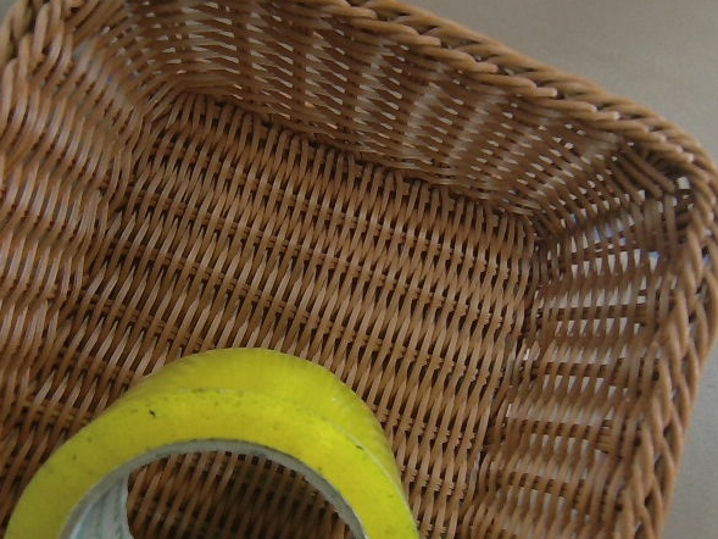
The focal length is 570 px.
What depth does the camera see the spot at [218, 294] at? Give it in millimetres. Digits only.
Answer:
232
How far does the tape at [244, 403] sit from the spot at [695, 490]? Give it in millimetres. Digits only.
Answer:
237
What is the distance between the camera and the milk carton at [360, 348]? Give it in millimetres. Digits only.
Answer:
not visible
